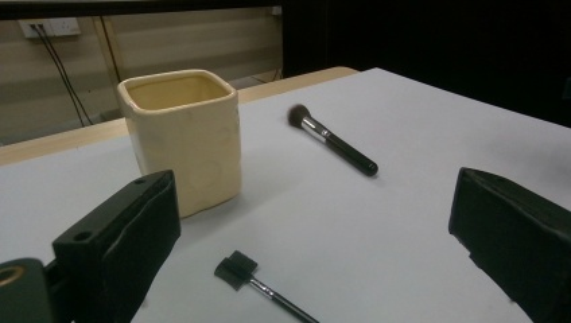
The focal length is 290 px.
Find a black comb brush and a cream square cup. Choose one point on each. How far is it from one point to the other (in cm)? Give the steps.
Black comb brush: at (236, 267), depth ~ 22.4 cm
Cream square cup: at (175, 116), depth ~ 20.6 cm
Gap in the image plane ~ 12.0 cm
Depth gap = 22.4 - 20.6 = 1.8 cm
Total distance = sqrt(gap in the image plane**2 + depth gap**2) = sqrt(12.0**2 + 1.8**2) = 12.1 cm
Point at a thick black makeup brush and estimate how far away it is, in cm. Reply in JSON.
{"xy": [300, 119], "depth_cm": 40.5}
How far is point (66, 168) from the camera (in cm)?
31.6
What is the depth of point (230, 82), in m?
1.806
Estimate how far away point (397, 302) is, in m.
0.210
